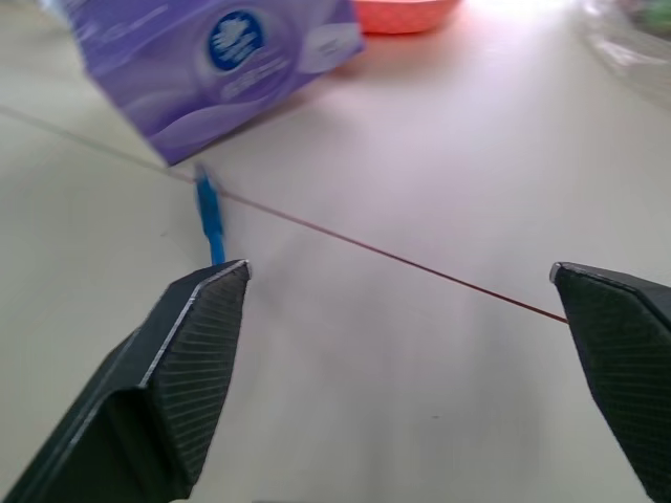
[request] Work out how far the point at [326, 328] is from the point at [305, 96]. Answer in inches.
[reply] Around 6.2 inches
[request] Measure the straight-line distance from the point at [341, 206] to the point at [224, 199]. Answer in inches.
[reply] Around 2.3 inches
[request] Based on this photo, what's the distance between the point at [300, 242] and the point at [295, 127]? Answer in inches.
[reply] Around 3.3 inches
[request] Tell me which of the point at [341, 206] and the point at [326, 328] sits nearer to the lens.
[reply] The point at [326, 328]
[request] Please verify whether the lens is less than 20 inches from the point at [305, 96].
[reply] Yes
